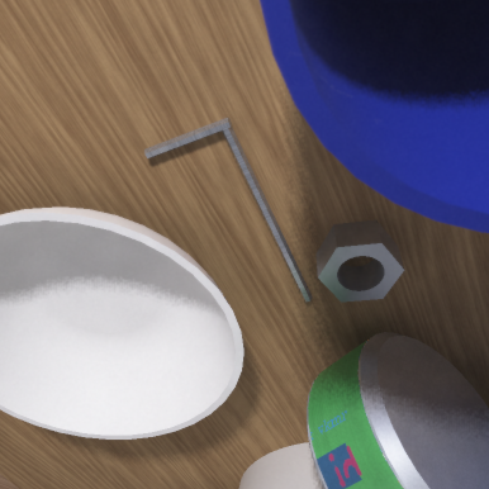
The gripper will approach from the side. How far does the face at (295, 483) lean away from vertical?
~6°
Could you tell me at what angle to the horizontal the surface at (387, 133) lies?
~90°
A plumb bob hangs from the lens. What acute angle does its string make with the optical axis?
~38°
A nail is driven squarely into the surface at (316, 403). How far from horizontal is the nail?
~6°
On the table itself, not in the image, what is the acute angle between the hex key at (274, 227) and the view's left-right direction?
~67°
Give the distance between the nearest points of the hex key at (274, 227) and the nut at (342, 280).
~0.008 m
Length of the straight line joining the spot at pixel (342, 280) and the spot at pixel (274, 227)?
~0.032 m
